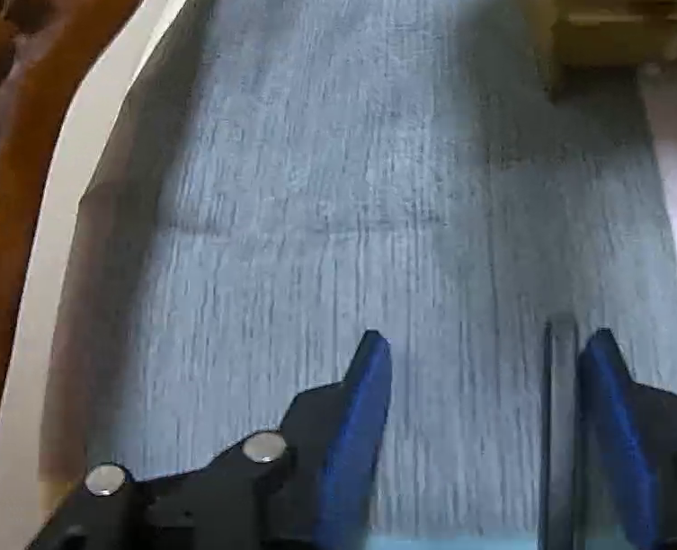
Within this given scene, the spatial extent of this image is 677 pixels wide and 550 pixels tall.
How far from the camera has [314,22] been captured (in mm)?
172

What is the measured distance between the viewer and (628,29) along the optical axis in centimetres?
11.5

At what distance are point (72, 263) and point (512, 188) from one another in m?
0.119

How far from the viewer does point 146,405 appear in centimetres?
13.4

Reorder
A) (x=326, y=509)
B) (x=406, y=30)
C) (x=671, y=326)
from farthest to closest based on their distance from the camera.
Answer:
(x=406, y=30)
(x=671, y=326)
(x=326, y=509)

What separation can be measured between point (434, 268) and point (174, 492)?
0.083 meters

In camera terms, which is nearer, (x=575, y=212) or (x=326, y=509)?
(x=326, y=509)

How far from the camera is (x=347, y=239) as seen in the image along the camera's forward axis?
14.2 cm

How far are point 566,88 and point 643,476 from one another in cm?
11.5

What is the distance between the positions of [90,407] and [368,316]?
0.073m

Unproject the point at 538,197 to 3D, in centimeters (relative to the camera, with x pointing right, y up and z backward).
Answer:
(5.1, 2.0, -13.4)

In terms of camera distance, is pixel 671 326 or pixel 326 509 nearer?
pixel 326 509

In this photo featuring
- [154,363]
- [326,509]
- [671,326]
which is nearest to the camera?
[326,509]

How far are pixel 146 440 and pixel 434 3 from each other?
6.21 inches

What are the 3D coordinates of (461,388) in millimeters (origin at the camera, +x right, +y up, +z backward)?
(27, -26, -123)

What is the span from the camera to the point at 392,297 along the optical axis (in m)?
0.134

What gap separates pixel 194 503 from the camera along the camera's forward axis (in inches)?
3.01

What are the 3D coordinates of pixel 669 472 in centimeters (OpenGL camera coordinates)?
(4.6, -3.1, -6.7)

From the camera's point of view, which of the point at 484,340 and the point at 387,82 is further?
the point at 387,82

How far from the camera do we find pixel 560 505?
0.108m

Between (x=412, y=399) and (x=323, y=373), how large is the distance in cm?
2.2

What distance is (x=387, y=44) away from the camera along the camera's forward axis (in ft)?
0.534

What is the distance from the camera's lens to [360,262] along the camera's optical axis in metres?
0.139
